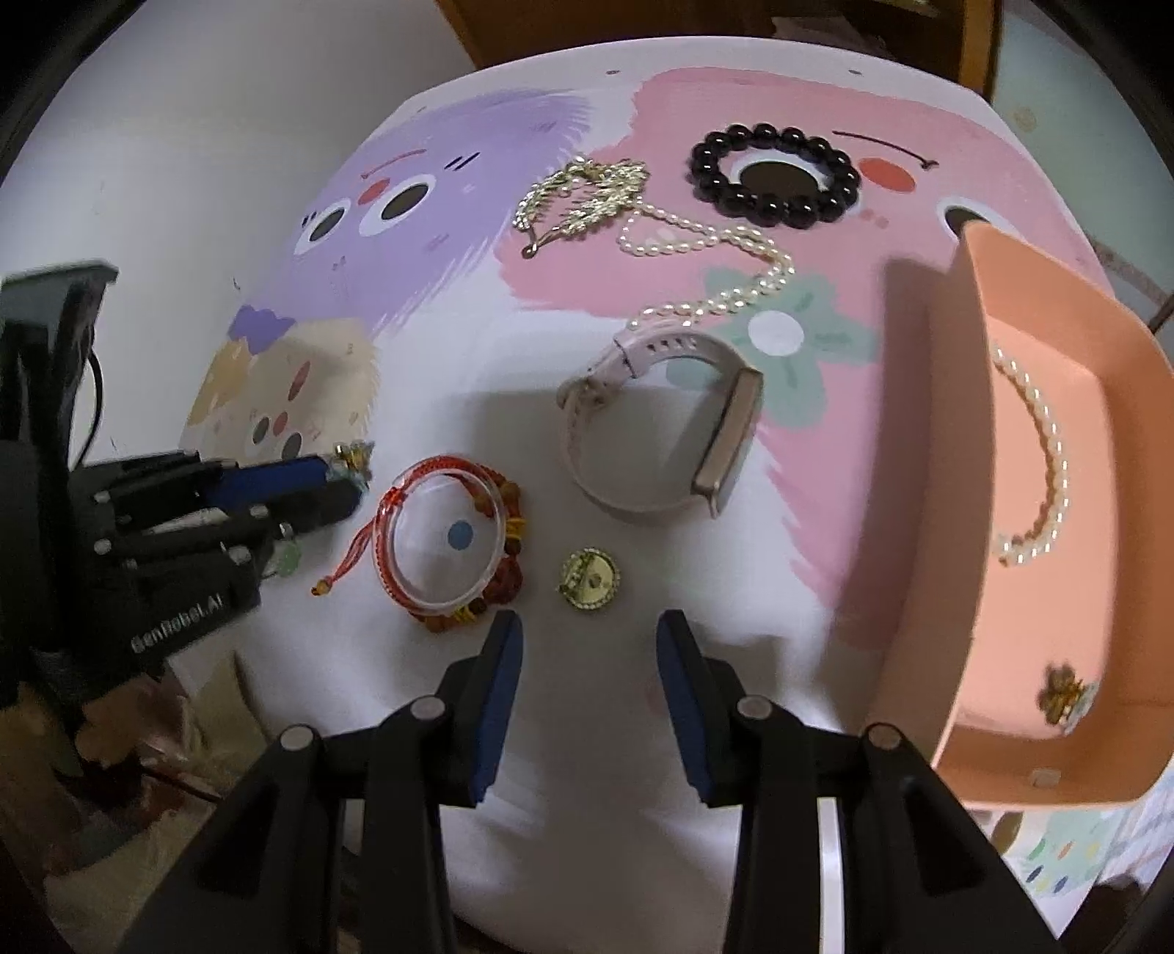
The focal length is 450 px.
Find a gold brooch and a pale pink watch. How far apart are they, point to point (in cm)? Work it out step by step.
Gold brooch: at (591, 578), depth: about 13.5 cm
Pale pink watch: at (660, 455), depth: about 14.3 cm
Offset across the image: about 4.4 cm
Depth offset = 14.3 - 13.5 = 0.8 cm
Distance = sqrt(offset across the image^2 + depth offset^2) = sqrt(4.4^2 + 0.8^2) = 4.5 cm
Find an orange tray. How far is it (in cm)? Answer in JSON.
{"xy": [963, 489], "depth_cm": 8.5}
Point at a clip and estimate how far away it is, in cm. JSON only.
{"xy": [352, 455], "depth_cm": 17.9}
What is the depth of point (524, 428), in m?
0.159
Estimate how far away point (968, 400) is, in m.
0.088
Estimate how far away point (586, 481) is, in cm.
14.6
